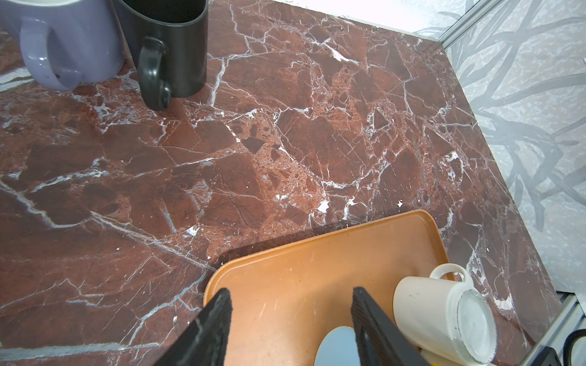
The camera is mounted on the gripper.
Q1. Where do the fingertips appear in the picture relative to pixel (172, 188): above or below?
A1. below

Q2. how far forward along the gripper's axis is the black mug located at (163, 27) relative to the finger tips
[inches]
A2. 6 in

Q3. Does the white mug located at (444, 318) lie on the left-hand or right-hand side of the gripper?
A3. right

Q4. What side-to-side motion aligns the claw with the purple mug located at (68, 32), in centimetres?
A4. left 19 cm

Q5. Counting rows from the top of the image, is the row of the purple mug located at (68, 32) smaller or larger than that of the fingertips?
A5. smaller

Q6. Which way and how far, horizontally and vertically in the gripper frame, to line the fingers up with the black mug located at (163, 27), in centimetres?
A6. left 11 cm, then up 12 cm

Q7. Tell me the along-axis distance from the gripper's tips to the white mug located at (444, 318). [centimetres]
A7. 8 cm

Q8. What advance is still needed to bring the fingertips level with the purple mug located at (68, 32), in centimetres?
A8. 15 cm

